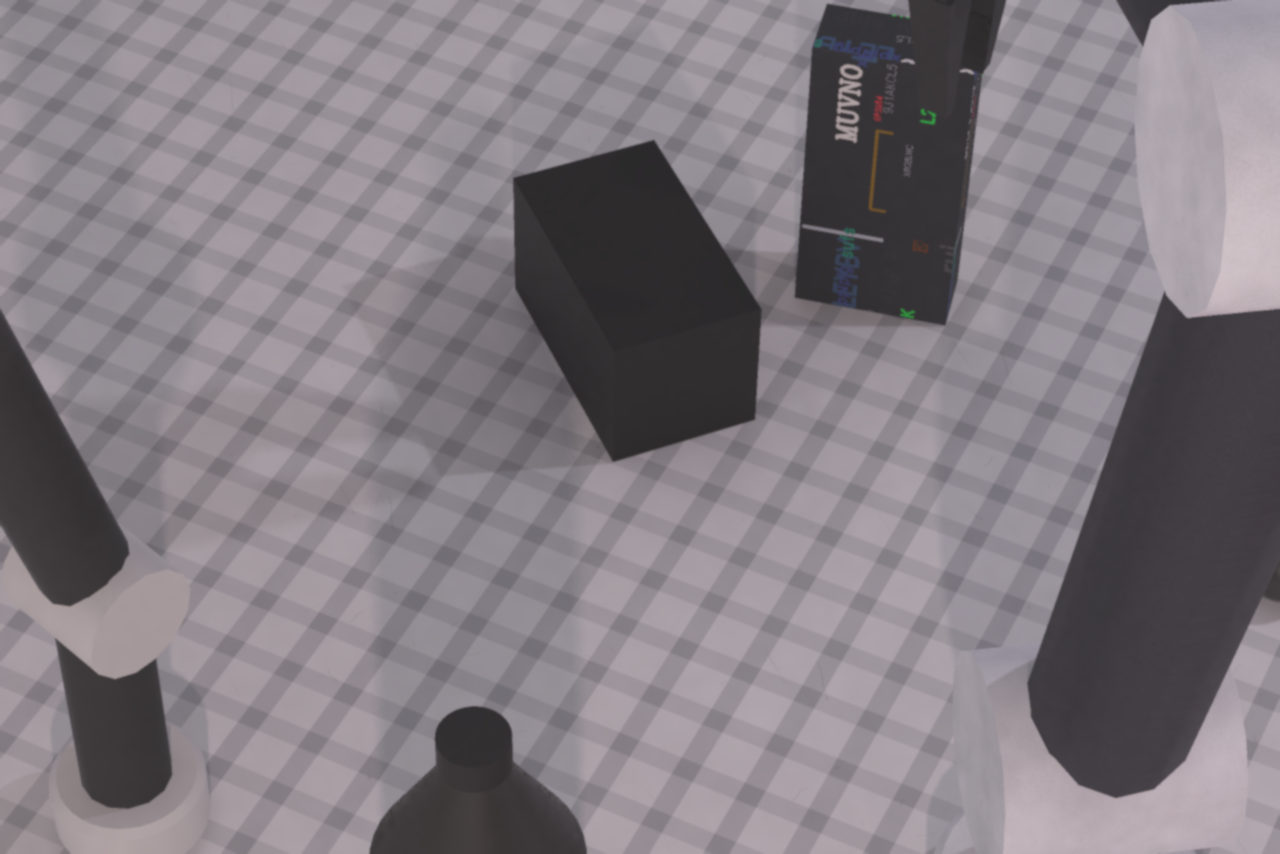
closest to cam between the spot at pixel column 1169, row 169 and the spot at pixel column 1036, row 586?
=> The spot at pixel column 1169, row 169.
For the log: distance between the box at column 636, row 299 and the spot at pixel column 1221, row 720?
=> ~0.45 m.
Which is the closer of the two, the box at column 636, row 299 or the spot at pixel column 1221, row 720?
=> The spot at pixel column 1221, row 720.
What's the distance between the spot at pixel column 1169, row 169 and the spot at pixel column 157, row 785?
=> ~0.69 m.
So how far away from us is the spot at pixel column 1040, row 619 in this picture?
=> ~1.69 m.
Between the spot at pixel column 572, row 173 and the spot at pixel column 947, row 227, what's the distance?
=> ~0.21 m.
